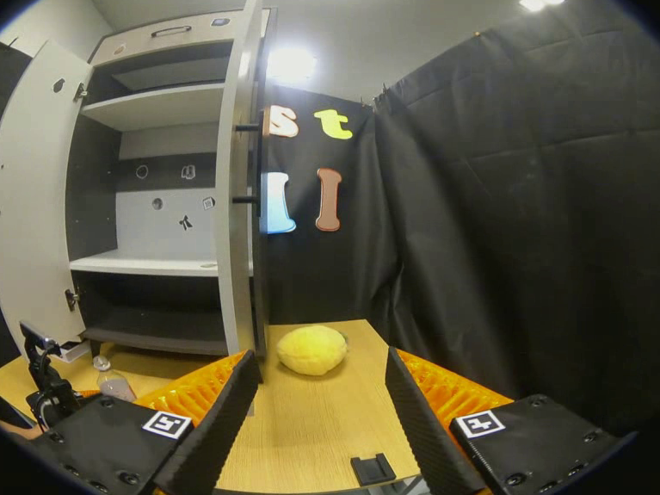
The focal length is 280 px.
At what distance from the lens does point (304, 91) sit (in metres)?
1.276

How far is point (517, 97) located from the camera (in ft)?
1.967

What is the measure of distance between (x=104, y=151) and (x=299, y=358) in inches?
35.89

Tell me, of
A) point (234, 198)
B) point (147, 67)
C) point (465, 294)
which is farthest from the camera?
point (465, 294)

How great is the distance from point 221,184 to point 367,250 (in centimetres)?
108.5

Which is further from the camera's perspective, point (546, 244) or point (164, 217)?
point (164, 217)

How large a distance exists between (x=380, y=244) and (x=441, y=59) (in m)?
1.041

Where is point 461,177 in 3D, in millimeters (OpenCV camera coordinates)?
(501, -294, 919)

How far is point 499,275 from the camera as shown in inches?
31.16

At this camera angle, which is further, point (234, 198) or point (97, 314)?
point (97, 314)

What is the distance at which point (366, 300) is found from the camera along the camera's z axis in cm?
129.7

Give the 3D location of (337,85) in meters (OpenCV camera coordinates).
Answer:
(0.059, -1.170, 1.464)

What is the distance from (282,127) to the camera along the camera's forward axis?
1.138 meters

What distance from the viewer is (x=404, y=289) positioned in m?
1.251

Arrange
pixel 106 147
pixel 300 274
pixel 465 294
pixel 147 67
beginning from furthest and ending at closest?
pixel 300 274
pixel 465 294
pixel 106 147
pixel 147 67

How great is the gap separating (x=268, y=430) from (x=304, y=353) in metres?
0.256

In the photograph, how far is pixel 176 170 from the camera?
0.729 m

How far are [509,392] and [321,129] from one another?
5.039ft

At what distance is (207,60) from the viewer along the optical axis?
1.799 feet

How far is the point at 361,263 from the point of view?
1308 millimetres

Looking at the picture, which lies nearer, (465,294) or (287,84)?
(465,294)

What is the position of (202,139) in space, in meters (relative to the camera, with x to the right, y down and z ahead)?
(-0.403, -0.386, 0.738)

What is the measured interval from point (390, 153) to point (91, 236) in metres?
1.343
